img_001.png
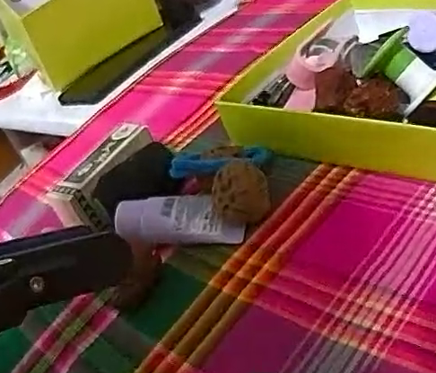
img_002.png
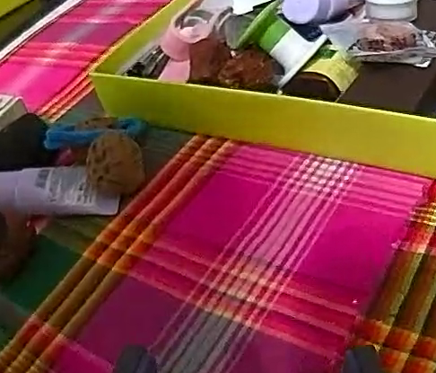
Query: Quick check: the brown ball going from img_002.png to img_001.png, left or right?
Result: Right
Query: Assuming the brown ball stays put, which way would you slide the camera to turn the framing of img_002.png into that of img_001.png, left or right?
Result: Left
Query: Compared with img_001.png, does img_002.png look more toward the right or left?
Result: Right
